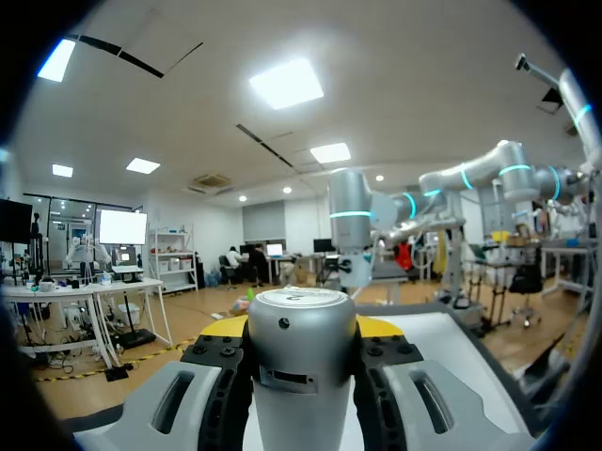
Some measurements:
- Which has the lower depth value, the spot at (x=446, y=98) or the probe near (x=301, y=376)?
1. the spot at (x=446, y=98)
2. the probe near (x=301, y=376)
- 2. the probe near (x=301, y=376)
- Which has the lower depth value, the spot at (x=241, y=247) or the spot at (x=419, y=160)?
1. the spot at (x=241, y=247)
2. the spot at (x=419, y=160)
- 2. the spot at (x=419, y=160)
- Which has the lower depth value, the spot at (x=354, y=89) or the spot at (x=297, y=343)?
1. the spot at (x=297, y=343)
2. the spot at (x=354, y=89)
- 1. the spot at (x=297, y=343)
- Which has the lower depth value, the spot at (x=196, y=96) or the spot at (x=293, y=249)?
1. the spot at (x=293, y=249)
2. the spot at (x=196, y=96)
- 2. the spot at (x=196, y=96)
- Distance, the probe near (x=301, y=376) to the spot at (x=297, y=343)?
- 0.02 m
